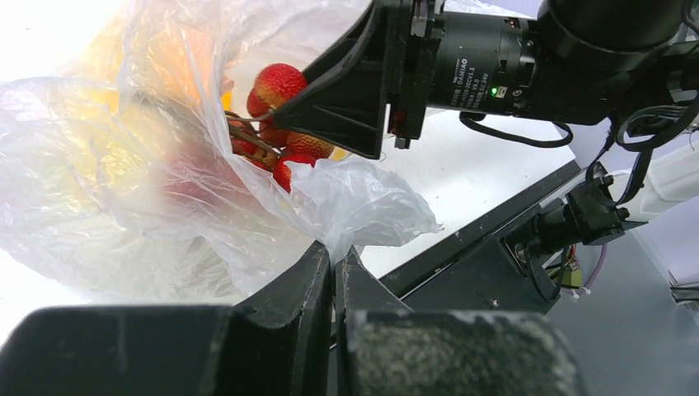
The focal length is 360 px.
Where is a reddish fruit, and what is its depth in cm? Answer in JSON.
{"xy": [302, 143], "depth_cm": 25.2}
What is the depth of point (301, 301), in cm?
8.0
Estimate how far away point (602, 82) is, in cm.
18.6
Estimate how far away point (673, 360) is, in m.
0.61
